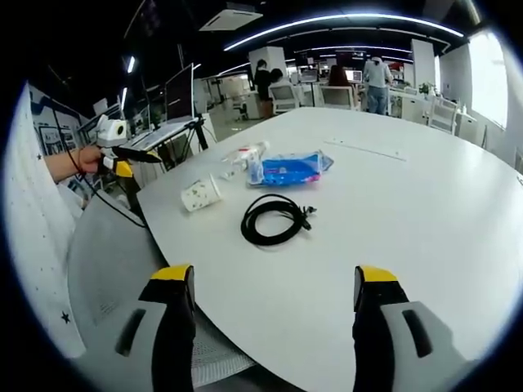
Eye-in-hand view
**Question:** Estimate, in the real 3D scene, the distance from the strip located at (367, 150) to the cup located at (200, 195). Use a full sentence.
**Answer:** The distance of the strip located at (367, 150) from the cup located at (200, 195) is about 0.489 metres.

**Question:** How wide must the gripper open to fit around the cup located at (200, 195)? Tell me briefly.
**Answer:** The width of the cup located at (200, 195) is 0.057 metres.

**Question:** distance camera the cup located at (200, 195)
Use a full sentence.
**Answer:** The estimated depth of the cup located at (200, 195) from the camera is 0.343 metres.

